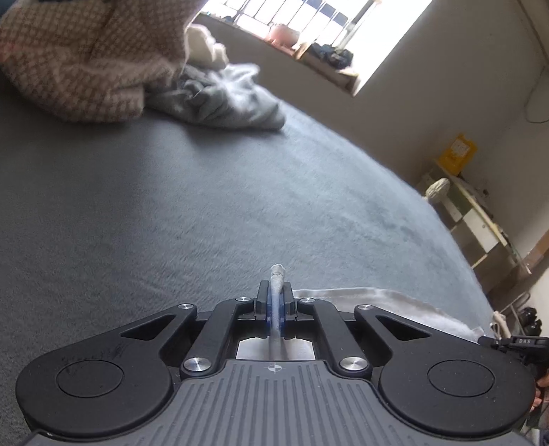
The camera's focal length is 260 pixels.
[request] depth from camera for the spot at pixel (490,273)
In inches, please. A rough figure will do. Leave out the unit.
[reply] 49
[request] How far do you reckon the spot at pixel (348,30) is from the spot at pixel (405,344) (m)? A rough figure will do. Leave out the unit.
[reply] 2.31
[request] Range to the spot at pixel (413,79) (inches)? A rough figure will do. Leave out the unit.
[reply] 49
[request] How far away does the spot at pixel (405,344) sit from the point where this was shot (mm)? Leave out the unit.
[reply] 66
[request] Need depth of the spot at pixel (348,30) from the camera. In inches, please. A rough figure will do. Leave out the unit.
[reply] 65
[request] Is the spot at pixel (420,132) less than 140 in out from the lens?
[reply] yes
